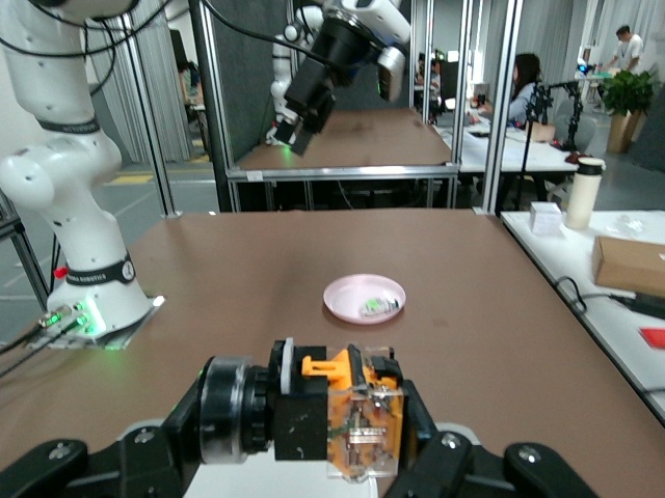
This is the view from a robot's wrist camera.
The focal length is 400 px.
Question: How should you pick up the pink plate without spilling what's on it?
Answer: Grip it gently by the rim and keep it level as you lift.

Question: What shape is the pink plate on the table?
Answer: It is round.

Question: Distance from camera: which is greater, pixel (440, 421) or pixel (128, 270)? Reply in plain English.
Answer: That's pixel (128, 270).

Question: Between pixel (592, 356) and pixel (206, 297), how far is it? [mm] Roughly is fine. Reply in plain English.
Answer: About 816 millimeters.

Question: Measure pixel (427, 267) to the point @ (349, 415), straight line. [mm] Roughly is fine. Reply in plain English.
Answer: That's roughly 960 millimeters.

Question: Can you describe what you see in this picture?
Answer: A brown work table holds a pink plate with a small item on it, with a white robot arm on the left, part of a gripper in the foreground, and people at desks in an office or lab behind.

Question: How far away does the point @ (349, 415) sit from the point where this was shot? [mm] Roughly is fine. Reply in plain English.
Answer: About 125 millimeters.

